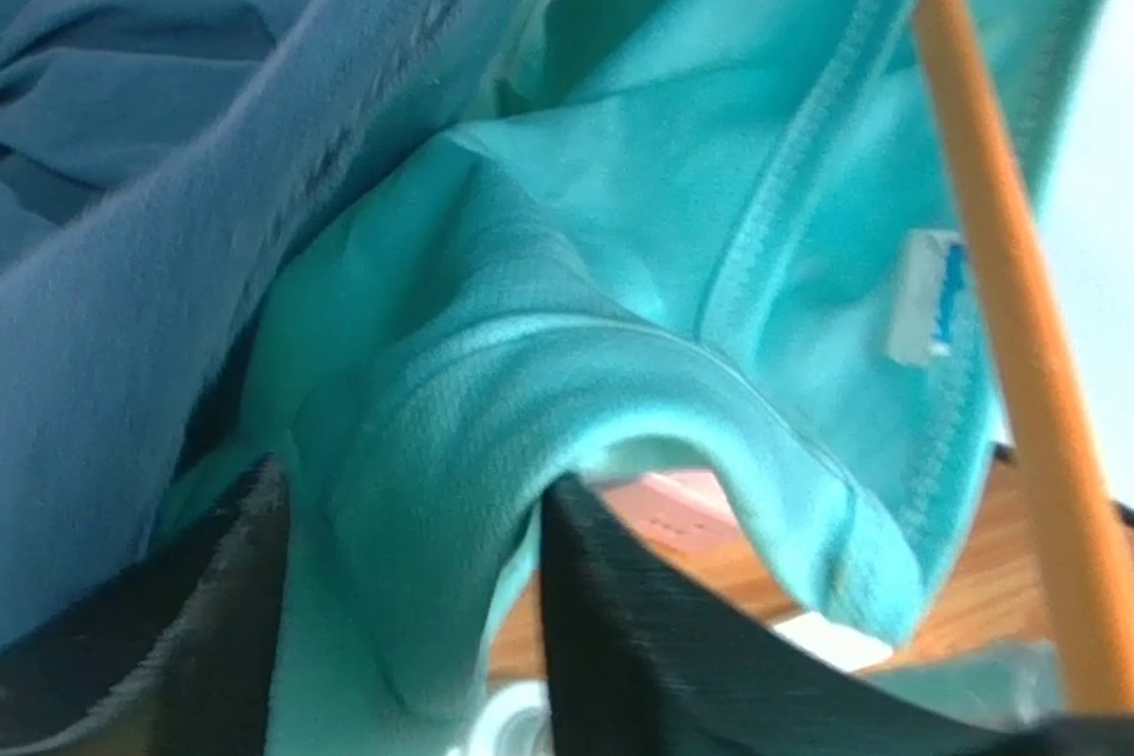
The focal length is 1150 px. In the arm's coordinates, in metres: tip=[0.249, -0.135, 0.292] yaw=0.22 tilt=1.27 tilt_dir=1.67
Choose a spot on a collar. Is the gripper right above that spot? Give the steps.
Collar: pixel (654, 173)
Where the gripper would land: (412, 486)
Offset right in the image ≈ 0.035 m
Offset up in the image ≈ 0.050 m
Image right, in the arm's axes = (cos(yaw), sin(yaw)) = (cos(0.22), sin(0.22)) = (0.976, 0.218)
Image up, in the arm's axes = (-sin(yaw), cos(yaw)) = (-0.218, 0.976)
Move = offset right × image right + offset up × image up = 0.035 × (0.976, 0.218) + 0.050 × (-0.218, 0.976) = (0.023, 0.056) m
New position = tip + move = (0.249, -0.135) + (0.023, 0.056) = (0.272, -0.079) m
Distance to move = √(0.023² + 0.056²) = 0.061 m
Lined up (within 0.02 m)? 0.061 ≥ 0.02, so no
